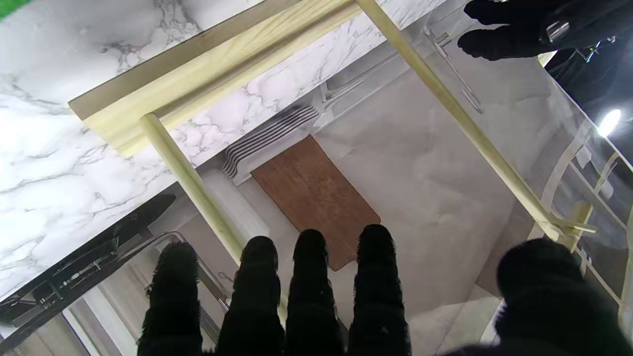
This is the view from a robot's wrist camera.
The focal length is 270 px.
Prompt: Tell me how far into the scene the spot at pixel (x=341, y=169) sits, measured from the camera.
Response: It's about 55.1 cm away.

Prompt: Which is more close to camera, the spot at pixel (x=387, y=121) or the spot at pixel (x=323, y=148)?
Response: Should be the spot at pixel (x=323, y=148).

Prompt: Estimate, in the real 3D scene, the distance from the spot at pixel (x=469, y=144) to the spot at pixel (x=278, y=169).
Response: They're about 50.6 cm apart.

